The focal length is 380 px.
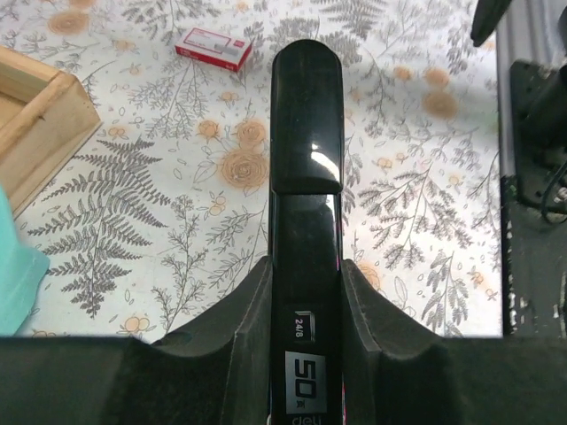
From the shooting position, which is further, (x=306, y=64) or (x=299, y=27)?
(x=299, y=27)

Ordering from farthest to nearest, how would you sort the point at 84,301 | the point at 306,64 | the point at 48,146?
the point at 48,146 → the point at 84,301 → the point at 306,64

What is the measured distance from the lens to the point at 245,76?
398mm

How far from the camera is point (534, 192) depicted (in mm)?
335

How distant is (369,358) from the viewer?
0.224 feet

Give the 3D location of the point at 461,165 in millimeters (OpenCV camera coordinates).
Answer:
(172, -46, 356)

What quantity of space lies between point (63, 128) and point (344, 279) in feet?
0.955

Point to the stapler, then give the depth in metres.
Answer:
(306, 159), 0.135 metres

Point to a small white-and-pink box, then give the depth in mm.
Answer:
[214,48], 402 mm

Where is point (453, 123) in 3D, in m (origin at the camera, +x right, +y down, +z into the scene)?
(0.176, -0.092, 0.381)

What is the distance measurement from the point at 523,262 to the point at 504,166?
10.4cm

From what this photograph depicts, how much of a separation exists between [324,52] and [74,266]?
247 millimetres

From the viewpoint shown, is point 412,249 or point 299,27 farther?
point 299,27

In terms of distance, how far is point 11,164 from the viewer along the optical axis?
0.943ft

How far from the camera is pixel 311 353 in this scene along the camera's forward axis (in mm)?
123

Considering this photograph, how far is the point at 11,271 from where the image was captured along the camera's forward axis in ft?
0.864

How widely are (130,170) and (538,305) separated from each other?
14.06 inches

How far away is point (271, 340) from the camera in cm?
12.4

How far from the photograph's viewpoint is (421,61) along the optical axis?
425 millimetres
